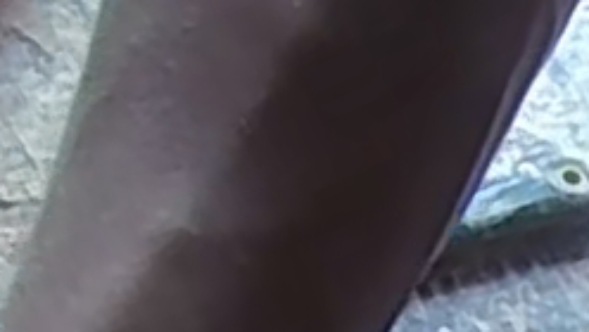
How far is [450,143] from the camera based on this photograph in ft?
0.84

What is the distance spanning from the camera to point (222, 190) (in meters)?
0.23

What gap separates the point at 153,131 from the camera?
235mm

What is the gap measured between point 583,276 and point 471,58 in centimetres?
31.2

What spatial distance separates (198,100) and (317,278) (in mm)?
35

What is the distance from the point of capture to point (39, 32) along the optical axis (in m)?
0.58

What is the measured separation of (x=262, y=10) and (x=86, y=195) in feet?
0.14

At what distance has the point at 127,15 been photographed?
242 millimetres

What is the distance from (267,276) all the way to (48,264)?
3.5 cm

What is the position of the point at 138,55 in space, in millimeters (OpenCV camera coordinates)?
(-26, -18, 239)

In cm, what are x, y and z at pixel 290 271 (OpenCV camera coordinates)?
(-0.1, 1.7, 23.5)

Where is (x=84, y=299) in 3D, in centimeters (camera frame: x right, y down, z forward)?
(-3.3, 2.1, 22.7)

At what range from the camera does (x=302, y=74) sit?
0.767 feet

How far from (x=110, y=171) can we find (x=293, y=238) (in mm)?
31

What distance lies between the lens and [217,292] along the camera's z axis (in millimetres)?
228

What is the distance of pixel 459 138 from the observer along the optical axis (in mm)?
259

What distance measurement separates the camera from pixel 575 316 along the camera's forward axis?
1.776 feet

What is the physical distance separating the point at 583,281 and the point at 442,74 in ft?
1.03
